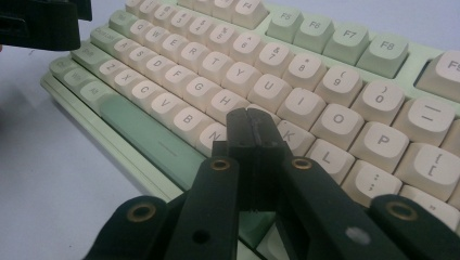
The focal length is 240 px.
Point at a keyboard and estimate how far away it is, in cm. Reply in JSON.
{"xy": [184, 61], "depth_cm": 14.5}
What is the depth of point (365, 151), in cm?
9.6
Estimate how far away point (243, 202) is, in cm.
8.1
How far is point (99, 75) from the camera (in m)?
0.158
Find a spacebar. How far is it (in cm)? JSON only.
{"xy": [176, 159], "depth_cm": 11.1}
